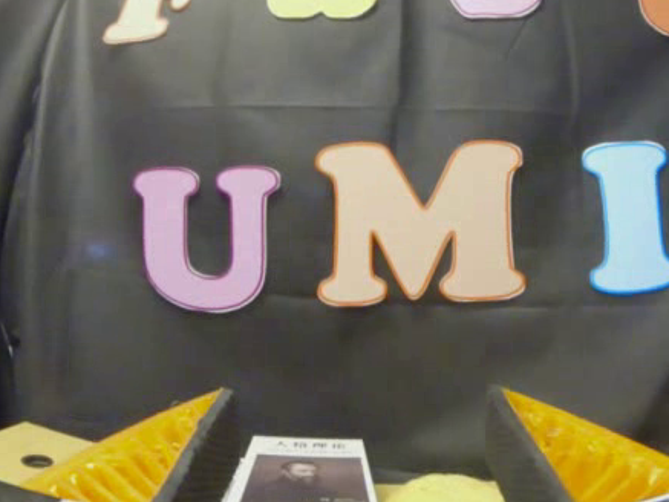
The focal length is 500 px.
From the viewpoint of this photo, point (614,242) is 80 cm away.
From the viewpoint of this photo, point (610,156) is 81 cm away.
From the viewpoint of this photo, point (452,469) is 83 cm away.
